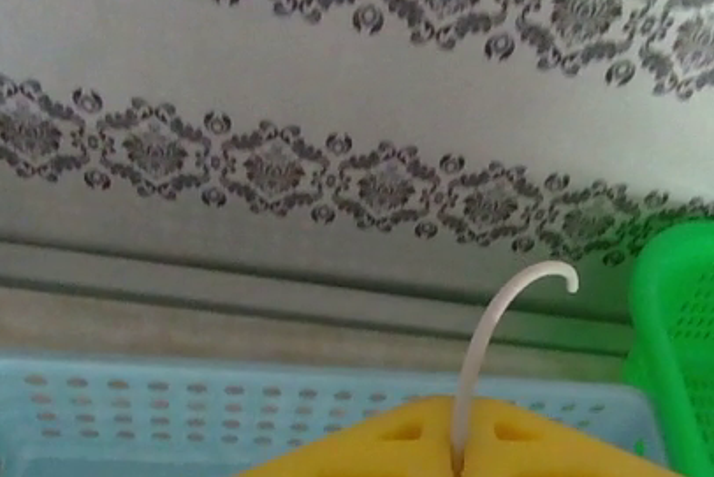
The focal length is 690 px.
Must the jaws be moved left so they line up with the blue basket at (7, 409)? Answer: yep
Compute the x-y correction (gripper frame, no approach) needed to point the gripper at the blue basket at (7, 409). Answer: left: 0.176 m; down: 0.126 m
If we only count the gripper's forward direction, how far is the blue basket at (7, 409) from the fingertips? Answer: 0.131 m
